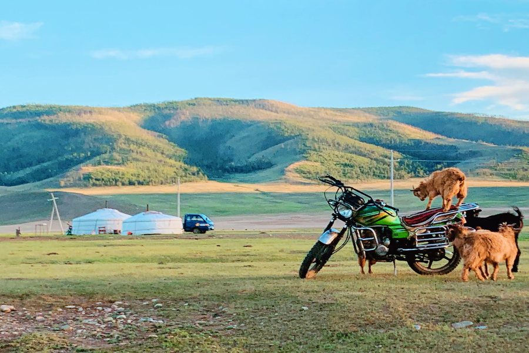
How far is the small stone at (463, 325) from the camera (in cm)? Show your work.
Edges: (452, 326), (472, 322)
Physical size ≈ 23.1 cm
Size in the image = √((472 − 452)² + (326 − 322)²) = 20 px
Focal length ≈ 740 px
Distance from the camera = focal length × physical size / size in the image = 740 × 23.1 / 20 = 854.7 cm
